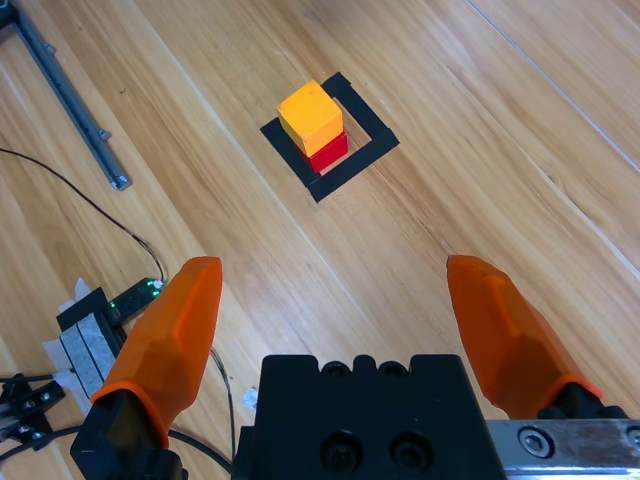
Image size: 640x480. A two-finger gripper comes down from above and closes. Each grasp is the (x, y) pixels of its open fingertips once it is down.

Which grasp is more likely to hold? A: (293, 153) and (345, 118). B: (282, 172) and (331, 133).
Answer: A

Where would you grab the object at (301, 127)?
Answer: [[284, 149], [341, 106]]

